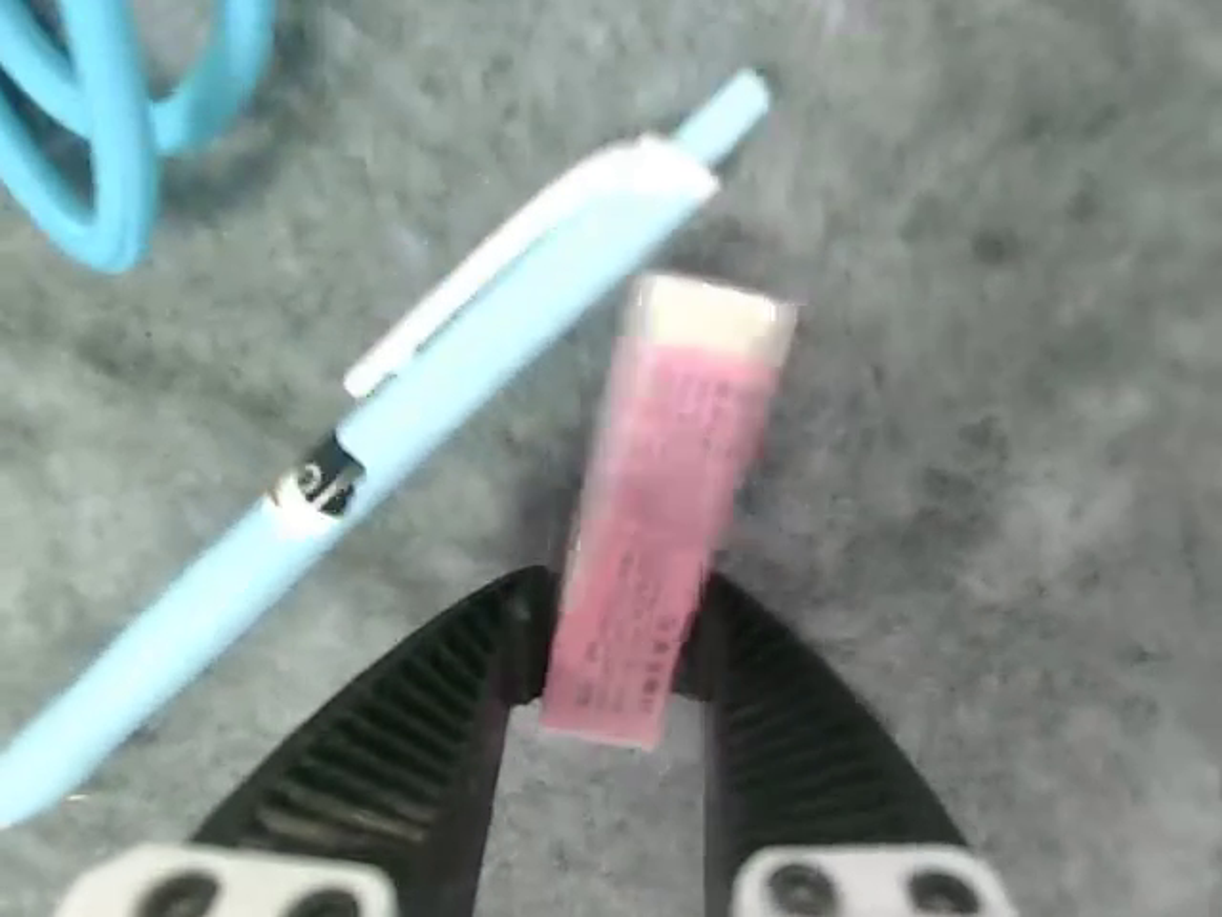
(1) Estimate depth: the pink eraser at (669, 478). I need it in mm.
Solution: about 102 millimetres
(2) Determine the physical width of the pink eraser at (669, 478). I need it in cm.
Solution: about 1.8 centimetres
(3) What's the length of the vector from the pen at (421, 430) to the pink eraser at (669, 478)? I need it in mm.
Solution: about 31 millimetres
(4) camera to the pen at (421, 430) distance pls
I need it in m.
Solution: about 0.106 metres
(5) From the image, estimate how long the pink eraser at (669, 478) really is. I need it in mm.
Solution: about 60 millimetres
